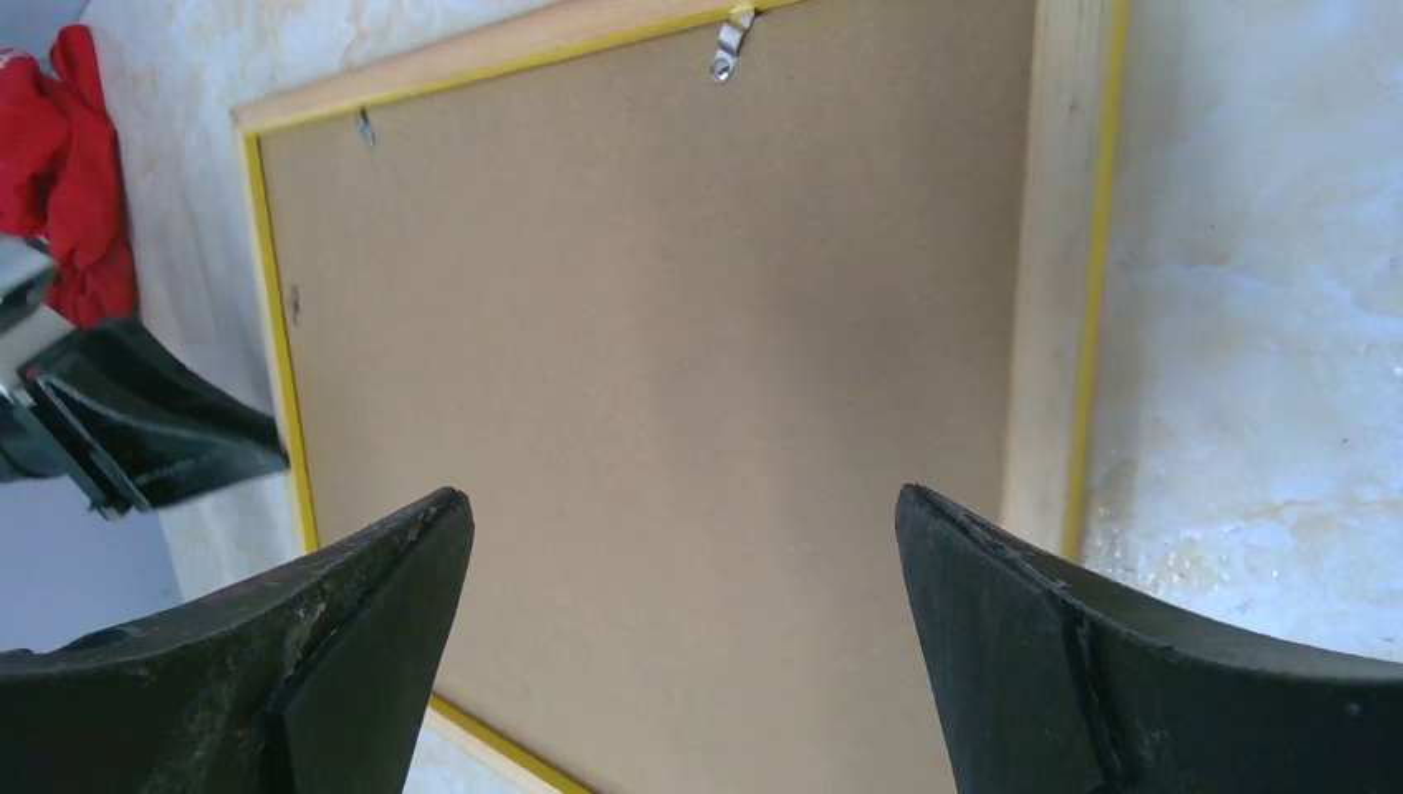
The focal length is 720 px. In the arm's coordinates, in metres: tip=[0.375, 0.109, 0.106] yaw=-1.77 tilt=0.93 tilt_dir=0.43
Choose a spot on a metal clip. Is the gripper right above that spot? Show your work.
Metal clip: at (733, 57)
Where the gripper would land: (865, 432)
Gap right in the picture ~ -0.045 m
Gap up in the picture ~ 0.113 m
Picture right, in the arm's axes = (cos(yaw), sin(yaw)) = (cos(-1.77), sin(-1.77)) = (-0.198, -0.980)
Picture up, in the arm's axes = (-sin(yaw), cos(yaw)) = (0.980, -0.198)
Move = gap right * picture right + gap up * picture up = -0.045 * (-0.198, -0.980) + 0.113 * (0.980, -0.198) = (0.120, 0.022) m
Target = tip + move = (0.375, 0.109) + (0.120, 0.022) = (0.495, 0.131) m
Distance to move = sqrt(0.120**2 + 0.022**2) = 0.122 m
Lined up (within 0.02 m)? 0.122 >= 0.02, so no
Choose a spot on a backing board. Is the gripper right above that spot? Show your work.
Backing board: at (646, 273)
Where the gripper would land: (865, 432)
Gap right in the picture ~ -0.086 m
Gap up in the picture ~ 0.047 m
Picture right, in the arm's axes = (cos(yaw), sin(yaw)) = (cos(-1.77), sin(-1.77)) = (-0.198, -0.980)
Picture up, in the arm's axes = (-sin(yaw), cos(yaw)) = (0.980, -0.198)
Move = gap right * picture right + gap up * picture up = -0.086 * (-0.198, -0.980) + 0.047 * (0.980, -0.198) = (0.063, 0.075) m
Target = tip + move = (0.375, 0.109) + (0.063, 0.075) = (0.438, 0.184) m
Distance to move = sqrt(0.063**2 + 0.075**2) = 0.098 m
Lined up (within 0.02 m)? 0.098 >= 0.02, so no
